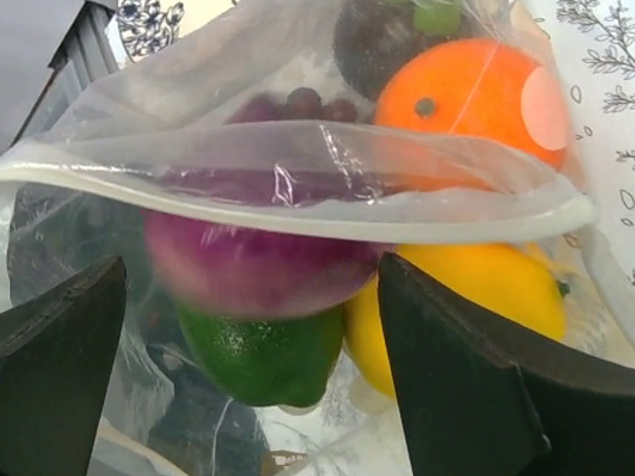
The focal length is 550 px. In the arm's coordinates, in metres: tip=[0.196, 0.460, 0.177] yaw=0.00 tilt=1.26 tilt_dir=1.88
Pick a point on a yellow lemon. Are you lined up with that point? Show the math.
Yellow lemon: pixel (495, 275)
Spot straight below the gripper: (251, 269)
Offset right in the picture ≈ 0.030 m
Offset up in the picture ≈ 0.004 m
Picture right, in the arm's axes = (cos(yaw), sin(yaw)) = (cos(0.00), sin(0.00)) = (1.000, 0.000)
Picture up, in the arm's axes = (-sin(yaw), cos(yaw)) = (0.000, 1.000)
Move = offset right × picture right + offset up × picture up = 0.030 × (1.000, 0.000) + 0.004 × (0.000, 1.000) = (0.030, 0.004) m
New position = tip + move = (0.196, 0.460) + (0.030, 0.004) = (0.226, 0.464) m
Length of the move = √(0.030² + 0.004²) = 0.030 m
Lined up (within 0.02 m)? 0.030 ≥ 0.02, so no
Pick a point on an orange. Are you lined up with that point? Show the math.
Orange: pixel (478, 87)
Spot straight below the gripper: (251, 269)
Offset right in the picture ≈ 0.036 m
Offset up in the picture ≈ 0.071 m
Picture right, in the arm's axes = (cos(yaw), sin(yaw)) = (cos(0.00), sin(0.00)) = (1.000, 0.000)
Picture up, in the arm's axes = (-sin(yaw), cos(yaw)) = (0.000, 1.000)
Move = offset right × picture right + offset up × picture up = 0.036 × (1.000, 0.000) + 0.071 × (0.000, 1.000) = (0.036, 0.071) m
New position = tip + move = (0.196, 0.460) + (0.036, 0.071) = (0.232, 0.531) m
Length of the move = √(0.036² + 0.071²) = 0.080 m
Lined up (within 0.02 m)? 0.080 ≥ 0.02, so no
